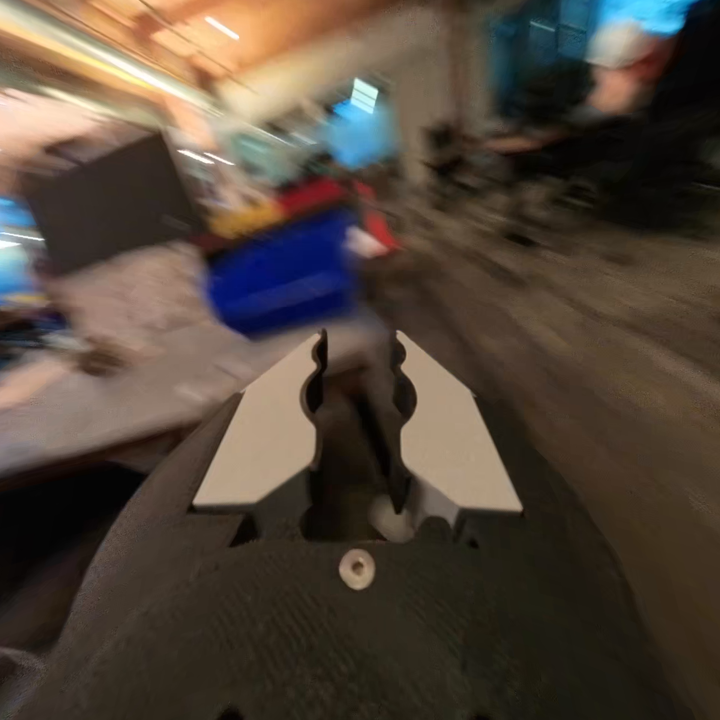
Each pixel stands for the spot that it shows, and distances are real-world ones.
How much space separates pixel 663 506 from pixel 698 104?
180.2 cm

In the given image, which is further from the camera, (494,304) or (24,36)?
(24,36)

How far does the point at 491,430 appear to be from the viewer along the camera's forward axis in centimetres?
8.1

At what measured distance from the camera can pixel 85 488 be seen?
417 mm

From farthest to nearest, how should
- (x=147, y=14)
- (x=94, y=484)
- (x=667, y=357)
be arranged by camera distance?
(x=147, y=14) > (x=667, y=357) > (x=94, y=484)

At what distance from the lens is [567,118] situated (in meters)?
1.845

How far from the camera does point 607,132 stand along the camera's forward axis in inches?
65.31

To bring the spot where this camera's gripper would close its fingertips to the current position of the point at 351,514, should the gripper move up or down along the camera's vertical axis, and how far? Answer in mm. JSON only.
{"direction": "down", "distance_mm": 490}

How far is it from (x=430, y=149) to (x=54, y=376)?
502.9 centimetres

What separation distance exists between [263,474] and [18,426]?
25.86 inches

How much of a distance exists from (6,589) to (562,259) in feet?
7.978

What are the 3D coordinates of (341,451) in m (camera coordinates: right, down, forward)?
(-0.071, 0.345, 1.136)

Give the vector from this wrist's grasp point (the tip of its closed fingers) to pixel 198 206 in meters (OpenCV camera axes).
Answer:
(-0.392, -0.360, 0.583)

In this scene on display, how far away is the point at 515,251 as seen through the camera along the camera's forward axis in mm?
2235

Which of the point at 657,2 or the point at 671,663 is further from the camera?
the point at 657,2

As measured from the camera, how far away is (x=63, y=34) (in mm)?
2721

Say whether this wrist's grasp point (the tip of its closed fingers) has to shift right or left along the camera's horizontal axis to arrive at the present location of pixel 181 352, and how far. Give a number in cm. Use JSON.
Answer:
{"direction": "left", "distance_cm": 31.0}

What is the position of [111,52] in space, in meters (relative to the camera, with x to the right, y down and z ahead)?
(-2.674, -3.312, 3.251)

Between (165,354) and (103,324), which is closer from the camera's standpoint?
(165,354)

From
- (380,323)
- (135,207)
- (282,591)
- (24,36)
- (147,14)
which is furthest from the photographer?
(147,14)

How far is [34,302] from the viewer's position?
219.3cm

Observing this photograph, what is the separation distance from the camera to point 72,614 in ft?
0.158

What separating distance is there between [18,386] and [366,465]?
3.048ft

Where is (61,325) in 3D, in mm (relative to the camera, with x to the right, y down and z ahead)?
(-2552, -293, 2581)

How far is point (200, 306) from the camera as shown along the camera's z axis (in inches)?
28.50

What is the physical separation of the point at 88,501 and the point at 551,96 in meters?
2.844

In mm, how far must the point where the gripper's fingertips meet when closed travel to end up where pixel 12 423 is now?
677
